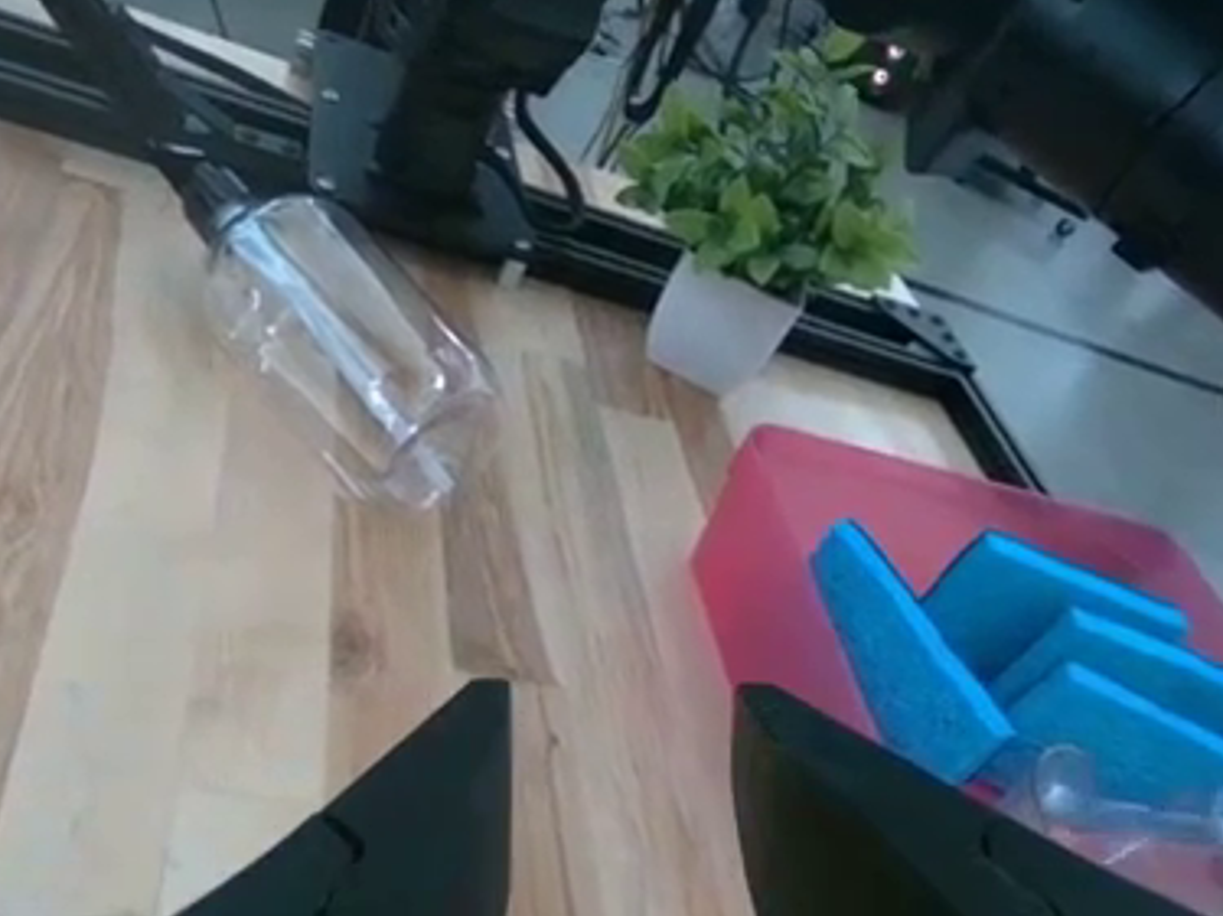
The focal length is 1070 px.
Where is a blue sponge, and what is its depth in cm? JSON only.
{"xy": [1214, 695], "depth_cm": 44.3}
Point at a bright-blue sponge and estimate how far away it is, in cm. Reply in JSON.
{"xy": [947, 728], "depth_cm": 37.8}
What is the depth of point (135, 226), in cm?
48.8
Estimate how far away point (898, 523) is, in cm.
48.1
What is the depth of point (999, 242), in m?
4.027
